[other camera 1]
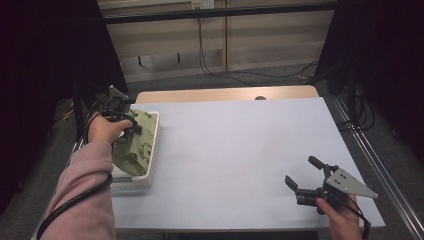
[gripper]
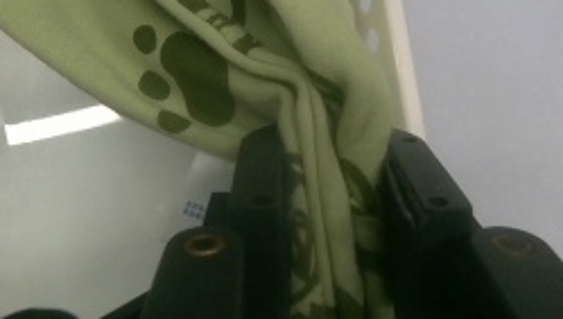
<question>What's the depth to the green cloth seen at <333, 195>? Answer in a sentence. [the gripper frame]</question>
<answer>The range from the camera to the green cloth seen at <333, 195> is 9.2 centimeters.</answer>
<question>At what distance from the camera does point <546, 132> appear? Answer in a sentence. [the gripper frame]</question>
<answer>Along the camera's viewing axis, point <546, 132> is 25.0 centimeters out.</answer>
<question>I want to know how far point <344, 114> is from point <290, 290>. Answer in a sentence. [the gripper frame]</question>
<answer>A string stretched from point <344, 114> to point <290, 290> would measure 3.4 centimeters.</answer>
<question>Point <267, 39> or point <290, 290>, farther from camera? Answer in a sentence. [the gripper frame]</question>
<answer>Out of point <267, 39> and point <290, 290>, the one further from the camera is point <267, 39>.</answer>
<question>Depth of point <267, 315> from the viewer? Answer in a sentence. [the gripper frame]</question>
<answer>The distance from the camera to point <267, 315> is 7.9 centimeters.</answer>
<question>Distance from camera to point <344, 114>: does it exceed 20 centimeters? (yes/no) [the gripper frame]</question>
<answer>no</answer>
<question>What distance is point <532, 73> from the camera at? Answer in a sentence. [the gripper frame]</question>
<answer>The distance from the camera to point <532, 73> is 24.9 centimeters.</answer>
